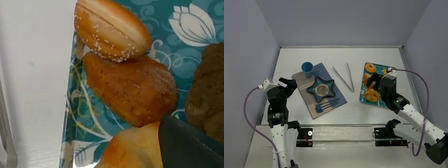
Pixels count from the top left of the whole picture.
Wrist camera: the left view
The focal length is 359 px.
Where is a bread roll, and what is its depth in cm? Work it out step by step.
Pixel: (111, 27)
Opposite edges: (76, 6), (144, 54)
Size in pixels = sqrt((144 - 76)^2 + (54 - 6)^2) = 83 px
True size: about 7.4 cm
Depth = focal length * true size / size in pixels = 359 * 7.4 / 83 = 32.0 cm
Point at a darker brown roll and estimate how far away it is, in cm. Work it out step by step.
Pixel: (130, 88)
Opposite edges: (89, 86), (176, 95)
Size in pixels = sqrt((176 - 89)^2 + (95 - 86)^2) = 87 px
True size: about 7.9 cm
Depth = focal length * true size / size in pixels = 359 * 7.9 / 87 = 32.6 cm
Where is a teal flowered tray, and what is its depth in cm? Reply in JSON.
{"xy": [203, 15], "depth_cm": 32.8}
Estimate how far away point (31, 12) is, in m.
0.399
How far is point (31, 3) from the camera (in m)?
0.403
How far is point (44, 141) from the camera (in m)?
0.348
